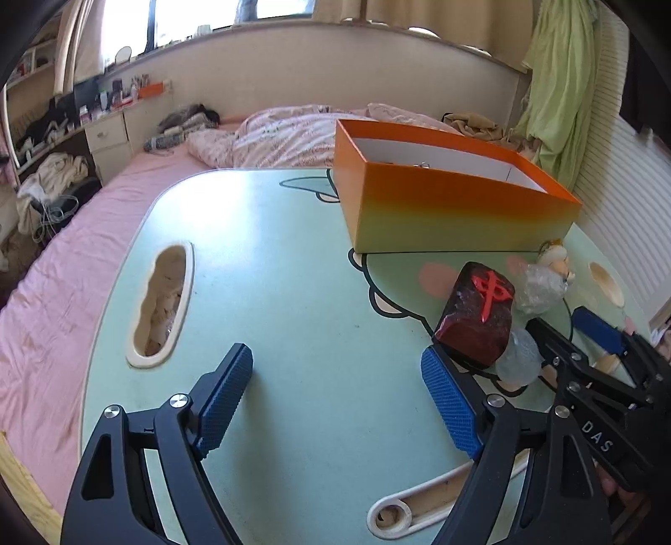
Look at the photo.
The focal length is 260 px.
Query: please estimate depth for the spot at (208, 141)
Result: about 79.4 cm
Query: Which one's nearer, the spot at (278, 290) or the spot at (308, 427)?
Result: the spot at (308, 427)
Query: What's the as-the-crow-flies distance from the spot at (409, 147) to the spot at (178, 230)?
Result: about 24.2 cm
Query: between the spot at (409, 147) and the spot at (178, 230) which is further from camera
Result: the spot at (409, 147)
